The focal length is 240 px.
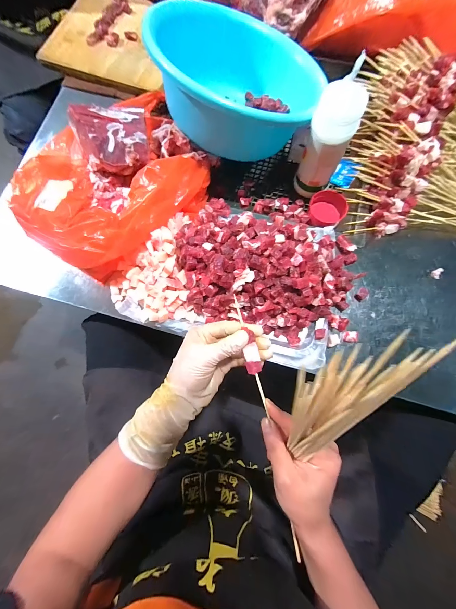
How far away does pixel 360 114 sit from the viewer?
31.8cm

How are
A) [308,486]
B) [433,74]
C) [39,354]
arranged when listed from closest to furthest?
[308,486] < [433,74] < [39,354]

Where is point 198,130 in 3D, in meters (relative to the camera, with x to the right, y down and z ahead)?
(-0.049, -0.286, 0.389)

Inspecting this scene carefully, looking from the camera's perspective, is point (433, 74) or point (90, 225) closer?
point (90, 225)

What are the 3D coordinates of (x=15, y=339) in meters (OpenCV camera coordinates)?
(-0.896, 0.148, 0.996)

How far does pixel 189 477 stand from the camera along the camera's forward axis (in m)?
0.352

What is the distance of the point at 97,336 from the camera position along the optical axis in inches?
19.10

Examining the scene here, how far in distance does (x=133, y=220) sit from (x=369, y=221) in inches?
15.02

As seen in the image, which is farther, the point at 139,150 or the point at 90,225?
the point at 139,150

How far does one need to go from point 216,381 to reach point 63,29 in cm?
78.0

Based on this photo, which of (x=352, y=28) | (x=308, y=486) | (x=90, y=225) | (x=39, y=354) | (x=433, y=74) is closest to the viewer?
(x=308, y=486)

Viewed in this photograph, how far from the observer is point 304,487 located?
0.222 metres

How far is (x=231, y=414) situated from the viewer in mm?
500

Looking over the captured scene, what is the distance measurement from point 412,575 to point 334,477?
157.5 cm

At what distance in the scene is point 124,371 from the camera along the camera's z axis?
1.365ft

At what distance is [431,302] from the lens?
0.380 metres

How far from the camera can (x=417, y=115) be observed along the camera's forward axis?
37.4 cm

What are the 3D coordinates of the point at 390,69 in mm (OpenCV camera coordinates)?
(282, -408, 411)

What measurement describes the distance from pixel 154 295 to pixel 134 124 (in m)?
0.297

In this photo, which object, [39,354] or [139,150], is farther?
[39,354]

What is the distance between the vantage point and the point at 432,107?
1.225 feet

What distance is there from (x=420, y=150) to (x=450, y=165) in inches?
3.83

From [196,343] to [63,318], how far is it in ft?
3.374
